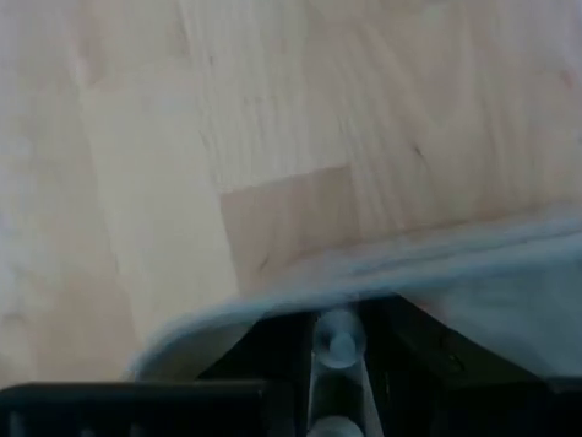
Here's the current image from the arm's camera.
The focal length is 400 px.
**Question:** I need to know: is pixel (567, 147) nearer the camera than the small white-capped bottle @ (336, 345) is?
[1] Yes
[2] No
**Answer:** 2

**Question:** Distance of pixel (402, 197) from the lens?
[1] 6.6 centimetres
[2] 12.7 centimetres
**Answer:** 2

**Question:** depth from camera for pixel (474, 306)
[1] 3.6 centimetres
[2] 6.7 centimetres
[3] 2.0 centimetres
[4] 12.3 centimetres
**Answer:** 4

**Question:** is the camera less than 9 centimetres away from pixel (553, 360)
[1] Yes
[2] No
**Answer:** 2

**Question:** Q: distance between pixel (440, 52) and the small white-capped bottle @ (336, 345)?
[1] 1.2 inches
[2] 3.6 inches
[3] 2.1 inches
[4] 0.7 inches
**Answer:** 2

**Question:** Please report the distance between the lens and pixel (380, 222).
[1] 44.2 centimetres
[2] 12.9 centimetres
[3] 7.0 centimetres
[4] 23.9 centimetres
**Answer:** 2

